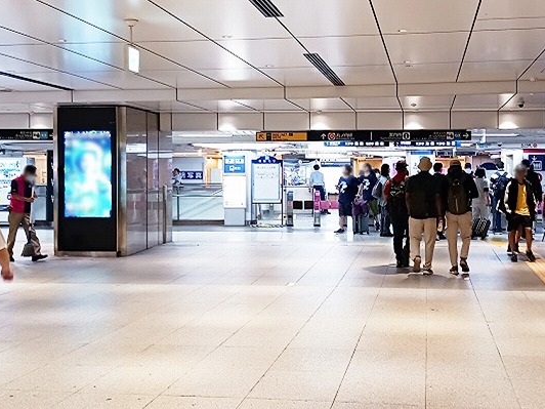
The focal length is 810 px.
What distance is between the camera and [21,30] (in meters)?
8.04

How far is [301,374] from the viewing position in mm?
5649

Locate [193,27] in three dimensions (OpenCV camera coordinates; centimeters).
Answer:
(-78, -175, 798)

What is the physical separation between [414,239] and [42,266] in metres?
5.89

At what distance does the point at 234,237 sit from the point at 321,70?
854 centimetres

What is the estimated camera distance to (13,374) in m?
5.74

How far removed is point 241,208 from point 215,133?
2.65 meters

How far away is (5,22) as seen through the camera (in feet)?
25.0

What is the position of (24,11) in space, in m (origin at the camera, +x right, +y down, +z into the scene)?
(-2.19, -1.70, 7.19)

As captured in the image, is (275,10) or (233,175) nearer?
(275,10)

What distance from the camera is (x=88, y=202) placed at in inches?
577

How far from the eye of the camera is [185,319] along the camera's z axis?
26.0 feet

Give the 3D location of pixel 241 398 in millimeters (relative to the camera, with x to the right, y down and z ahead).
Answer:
(-195, 1211, 5053)

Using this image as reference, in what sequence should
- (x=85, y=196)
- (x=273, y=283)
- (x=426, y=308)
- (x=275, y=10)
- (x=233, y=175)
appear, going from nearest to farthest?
(x=275, y=10), (x=426, y=308), (x=273, y=283), (x=85, y=196), (x=233, y=175)

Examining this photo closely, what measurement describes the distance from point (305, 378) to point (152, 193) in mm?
10909

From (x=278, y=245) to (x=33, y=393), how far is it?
454 inches

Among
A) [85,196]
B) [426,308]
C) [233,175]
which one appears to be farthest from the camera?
[233,175]

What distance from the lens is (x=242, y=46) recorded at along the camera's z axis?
9.10 meters

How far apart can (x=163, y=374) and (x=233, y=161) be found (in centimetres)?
1763

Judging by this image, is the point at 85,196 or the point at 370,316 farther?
the point at 85,196

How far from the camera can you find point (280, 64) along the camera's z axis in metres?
10.5

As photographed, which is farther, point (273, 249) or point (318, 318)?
point (273, 249)

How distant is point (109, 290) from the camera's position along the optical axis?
1001 centimetres
